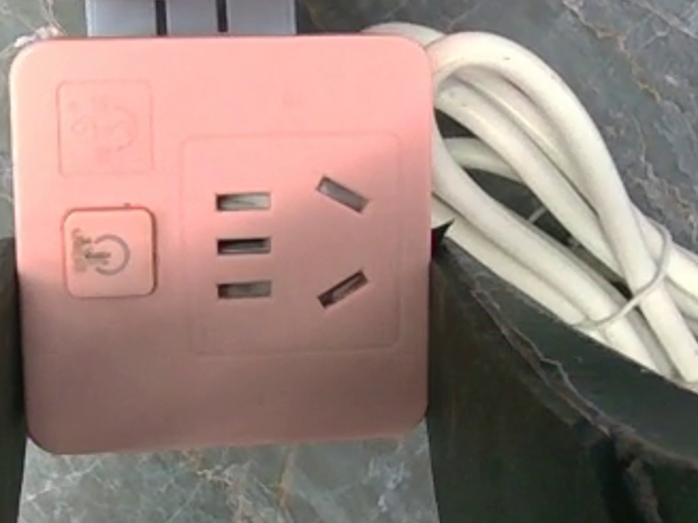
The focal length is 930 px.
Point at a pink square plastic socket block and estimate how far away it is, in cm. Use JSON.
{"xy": [218, 154], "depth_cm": 12.6}
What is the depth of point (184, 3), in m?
0.192
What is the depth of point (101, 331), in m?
0.127
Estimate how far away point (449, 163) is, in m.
0.198
